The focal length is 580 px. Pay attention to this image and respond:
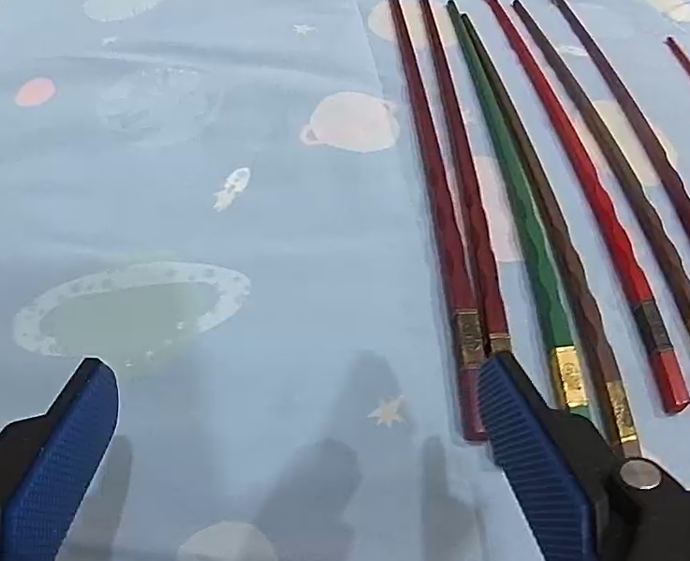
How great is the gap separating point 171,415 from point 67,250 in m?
0.070

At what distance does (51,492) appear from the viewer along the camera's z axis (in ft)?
0.263

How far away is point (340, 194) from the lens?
20.1 centimetres

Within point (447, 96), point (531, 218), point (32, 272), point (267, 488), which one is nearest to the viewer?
point (267, 488)

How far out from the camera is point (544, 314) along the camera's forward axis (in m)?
0.178

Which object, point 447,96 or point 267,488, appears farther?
point 447,96

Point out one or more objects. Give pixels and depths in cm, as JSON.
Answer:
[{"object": "blue planet-print cloth", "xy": [106, 159], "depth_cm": 20.1}]

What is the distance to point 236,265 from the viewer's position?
18.1 cm

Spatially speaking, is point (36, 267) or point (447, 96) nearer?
point (36, 267)

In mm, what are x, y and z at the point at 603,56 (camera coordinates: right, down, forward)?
(138, -111, 263)

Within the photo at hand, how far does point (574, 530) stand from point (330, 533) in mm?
78

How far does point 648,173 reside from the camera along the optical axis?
221mm

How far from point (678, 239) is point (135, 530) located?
214 millimetres

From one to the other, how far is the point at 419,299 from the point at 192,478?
0.087 metres

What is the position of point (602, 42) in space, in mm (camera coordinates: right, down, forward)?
(145, -125, 276)

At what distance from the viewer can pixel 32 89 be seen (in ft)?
0.725

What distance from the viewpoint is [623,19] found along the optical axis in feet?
0.966

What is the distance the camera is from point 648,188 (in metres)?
0.216
